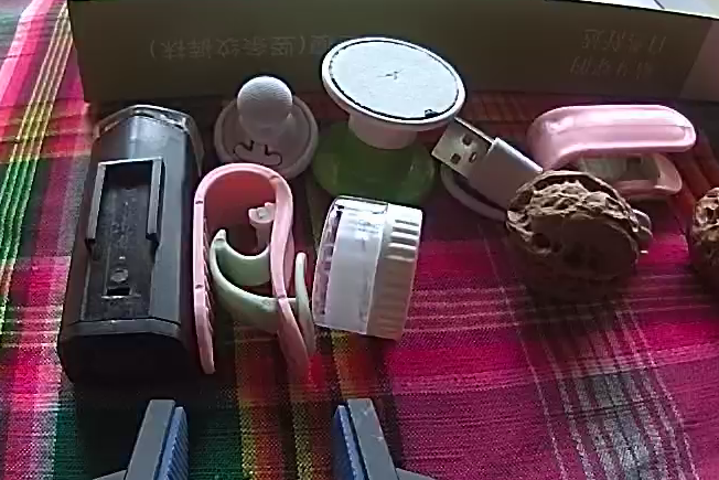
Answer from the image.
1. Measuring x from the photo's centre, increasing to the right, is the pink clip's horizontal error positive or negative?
Negative
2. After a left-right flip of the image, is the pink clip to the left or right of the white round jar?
Right
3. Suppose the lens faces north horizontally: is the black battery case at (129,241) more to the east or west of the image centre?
West
